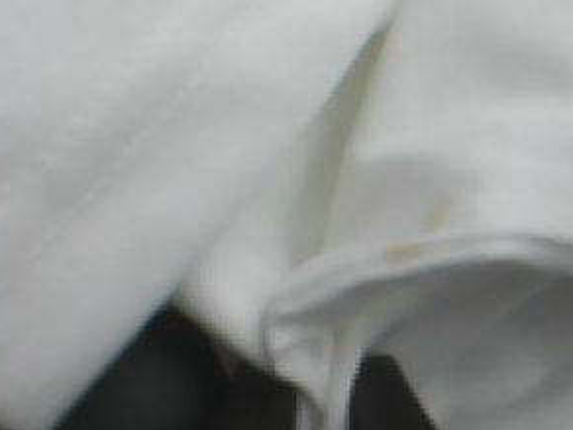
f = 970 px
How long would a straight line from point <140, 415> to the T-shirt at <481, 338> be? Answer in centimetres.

~4.2 cm

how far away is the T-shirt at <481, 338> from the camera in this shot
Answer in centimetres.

~12.0 cm

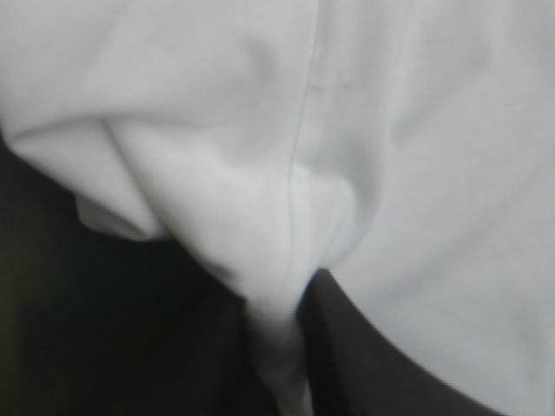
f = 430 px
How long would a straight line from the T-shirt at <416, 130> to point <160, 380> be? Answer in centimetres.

~10.0 cm

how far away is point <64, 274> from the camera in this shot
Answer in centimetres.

~11.2 cm

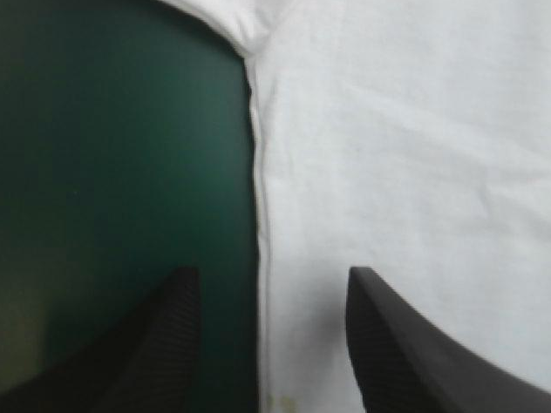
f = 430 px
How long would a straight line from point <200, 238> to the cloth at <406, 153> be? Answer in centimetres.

~6.7 cm

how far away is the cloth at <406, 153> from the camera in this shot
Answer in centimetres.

~13.2 cm

